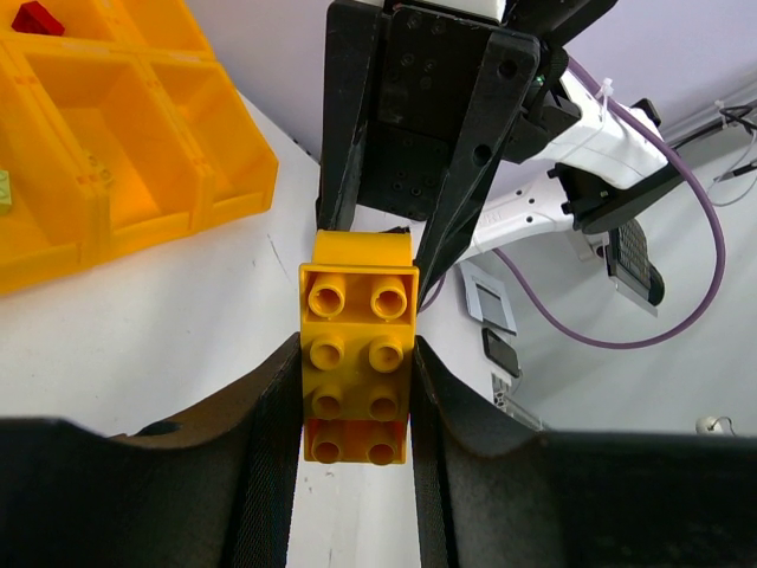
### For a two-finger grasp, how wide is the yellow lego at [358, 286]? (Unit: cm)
3.0 cm

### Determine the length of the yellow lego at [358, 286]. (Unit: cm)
6.9 cm

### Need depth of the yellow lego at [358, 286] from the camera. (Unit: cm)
12.4 cm

